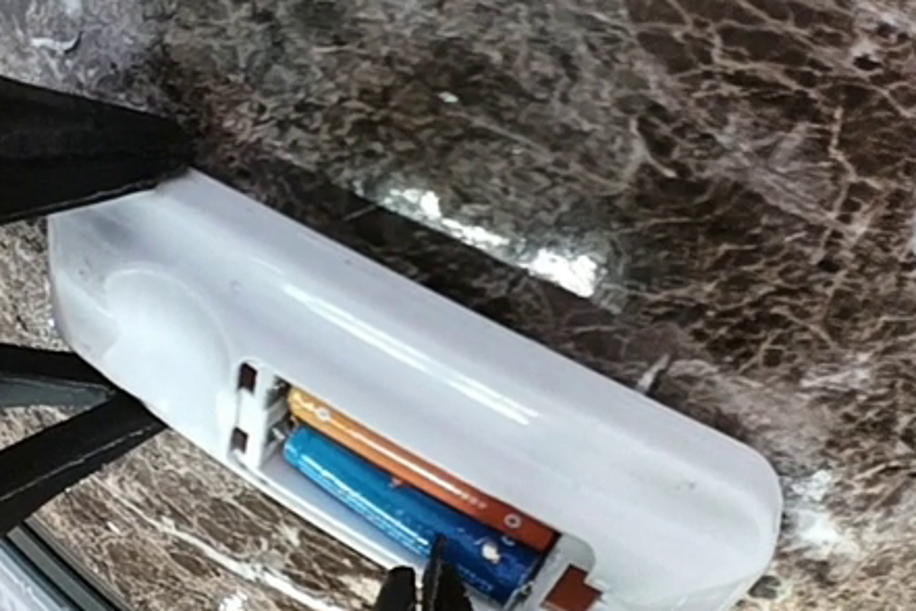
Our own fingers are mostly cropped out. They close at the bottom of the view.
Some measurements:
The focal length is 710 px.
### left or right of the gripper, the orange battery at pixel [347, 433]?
Left.

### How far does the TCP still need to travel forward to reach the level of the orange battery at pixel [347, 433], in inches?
0.6 in.

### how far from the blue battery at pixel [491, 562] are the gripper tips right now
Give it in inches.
0.5 in.

